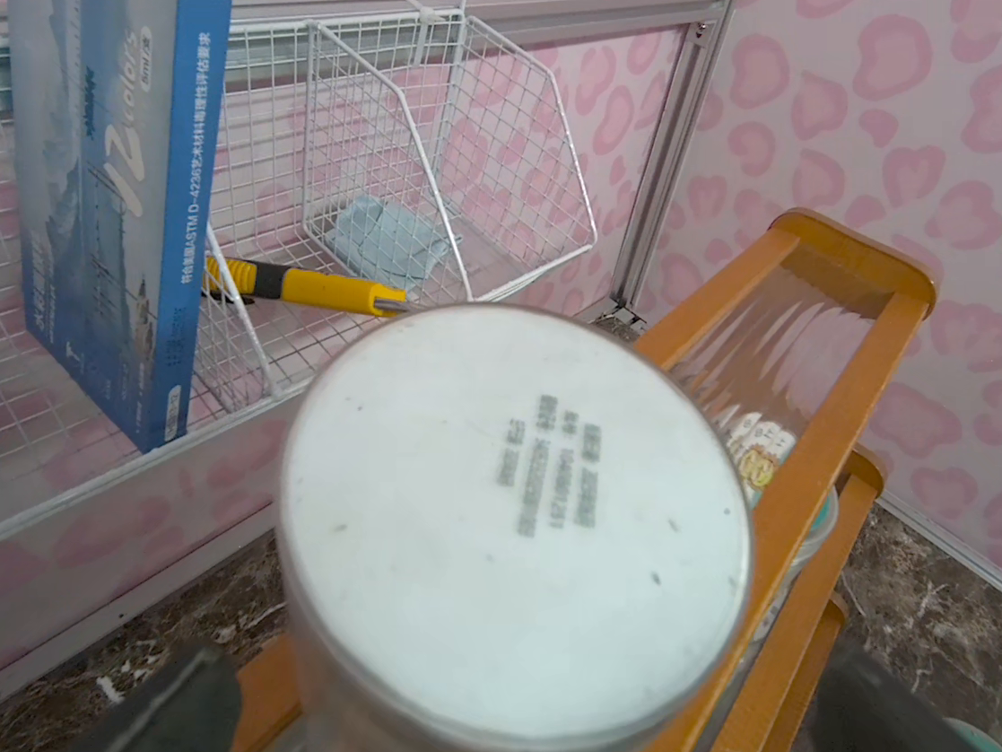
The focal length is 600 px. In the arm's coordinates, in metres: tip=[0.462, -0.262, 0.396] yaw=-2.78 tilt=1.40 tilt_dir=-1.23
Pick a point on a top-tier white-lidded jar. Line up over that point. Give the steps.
Top-tier white-lidded jar: at (519, 511)
Going straight down, the gripper lands at: (521, 670)
Gap right in the image ≈ -0.002 m
Gap up in the image ≈ 0.014 m
Image right, in the arm's axes = (cos(yaw), sin(yaw)) = (cos(-2.78), sin(-2.78)) = (-0.935, -0.354)
Image up, in the arm's axes = (-sin(yaw), cos(yaw)) = (0.354, -0.935)
Move = gap right · image right + gap up · image up = -0.002 · (-0.935, -0.354) + 0.014 · (0.354, -0.935) = (0.007, -0.012) m
Target = tip + move = (0.462, -0.262) + (0.007, -0.012) = (0.469, -0.274) m
Distance to move = √(0.007² + (-0.012)²) = 0.014 m
Lined up before the move (within 0.02 m)? 0.014 < 0.02, so yes
